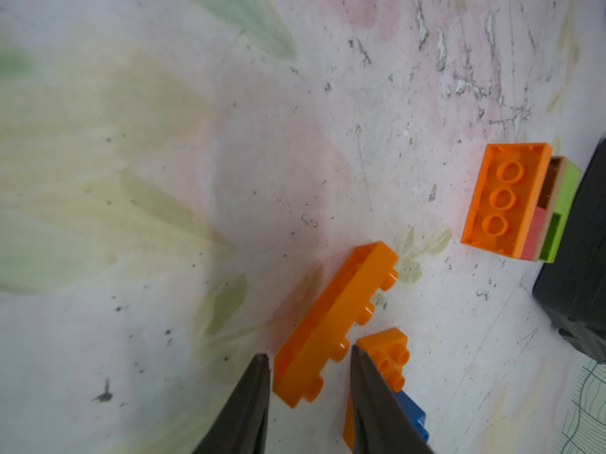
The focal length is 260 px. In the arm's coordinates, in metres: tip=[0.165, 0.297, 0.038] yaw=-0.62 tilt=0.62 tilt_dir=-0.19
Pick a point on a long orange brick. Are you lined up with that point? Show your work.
Long orange brick: at (335, 314)
Where the gripper would land, going straight down: (309, 367)
Offset right in the image ≈ 0.010 m
Offset up in the image ≈ 0.018 m
Image right, in the arm's axes = (cos(yaw), sin(yaw)) = (cos(-0.62), sin(-0.62)) = (0.814, -0.581)
Image up, in the arm's axes = (-sin(yaw), cos(yaw)) = (0.581, 0.814)
Move = offset right * image right + offset up * image up = 0.010 * (0.814, -0.581) + 0.018 * (0.581, 0.814) = (0.019, 0.009) m
Target = tip + move = (0.165, 0.297) + (0.019, 0.009) = (0.184, 0.306) m
Distance to move = sqrt(0.019^2 + 0.009^2) = 0.021 m
Lined up (within 0.02 m)? 0.021 >= 0.02, so no
